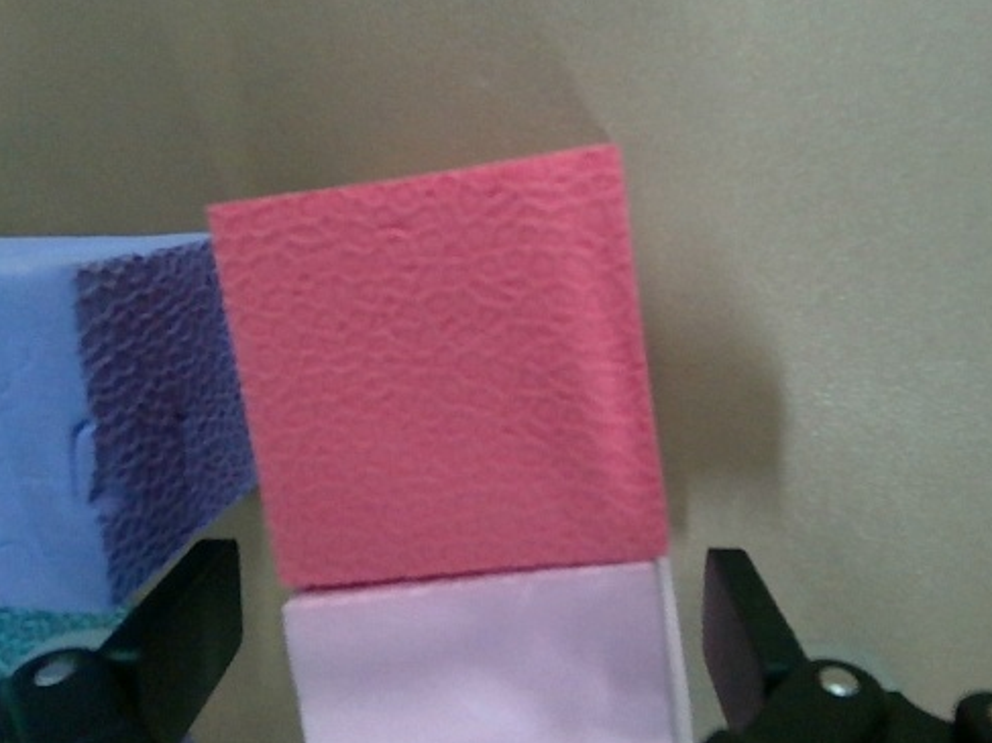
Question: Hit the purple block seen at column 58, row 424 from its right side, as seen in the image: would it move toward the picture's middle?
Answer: No

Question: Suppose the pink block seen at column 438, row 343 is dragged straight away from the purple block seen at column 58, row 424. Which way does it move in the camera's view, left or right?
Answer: Right

